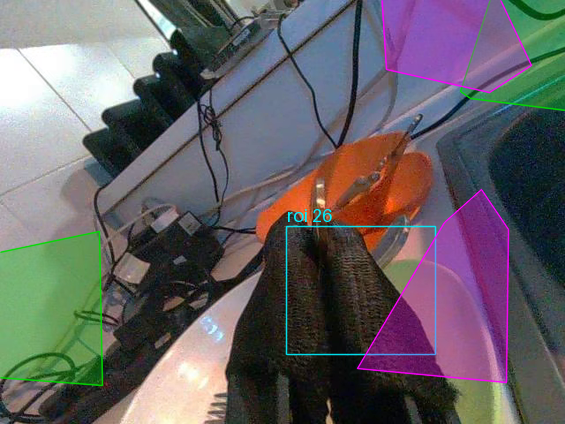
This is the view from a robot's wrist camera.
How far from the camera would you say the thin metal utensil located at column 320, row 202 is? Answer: 0.091 m
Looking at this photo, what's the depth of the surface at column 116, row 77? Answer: 0.972 m
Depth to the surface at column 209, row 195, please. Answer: 0.654 m
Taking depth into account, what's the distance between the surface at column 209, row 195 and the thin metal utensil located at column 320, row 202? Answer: 0.583 m
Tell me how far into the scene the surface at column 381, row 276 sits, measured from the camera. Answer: 0.072 m
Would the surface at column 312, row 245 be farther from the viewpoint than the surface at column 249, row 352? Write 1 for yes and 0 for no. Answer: 1
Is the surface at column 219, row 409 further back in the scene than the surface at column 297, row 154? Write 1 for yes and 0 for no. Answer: 0
